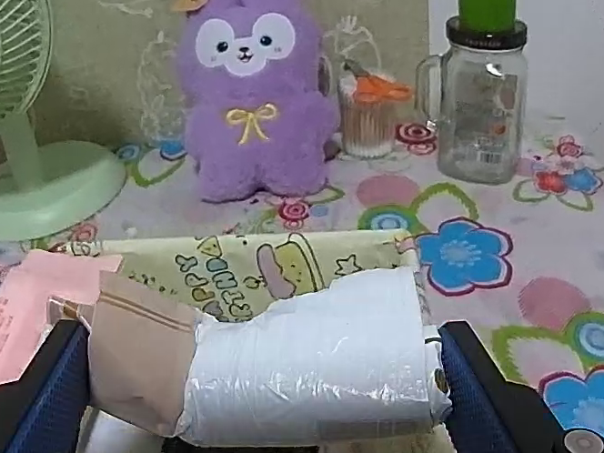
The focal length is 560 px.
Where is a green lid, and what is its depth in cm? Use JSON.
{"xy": [488, 0], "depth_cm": 40.9}
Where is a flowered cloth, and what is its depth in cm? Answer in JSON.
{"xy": [586, 327], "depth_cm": 32.0}
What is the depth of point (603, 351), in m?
0.299
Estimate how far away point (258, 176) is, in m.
0.495
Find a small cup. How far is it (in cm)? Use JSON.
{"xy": [369, 117], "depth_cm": 52.6}
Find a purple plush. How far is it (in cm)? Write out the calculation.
Position in the image: (254, 85)
Edges: (184, 92), (319, 76)
Size in pixels = √((319 - 184)² + (92 - 76)²) = 136 px
True size ≈ 12.5 cm
Distance = focal length · true size / size in pixels = 560 · 12.5 / 136 = 51.5 cm
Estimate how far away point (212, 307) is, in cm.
30.7
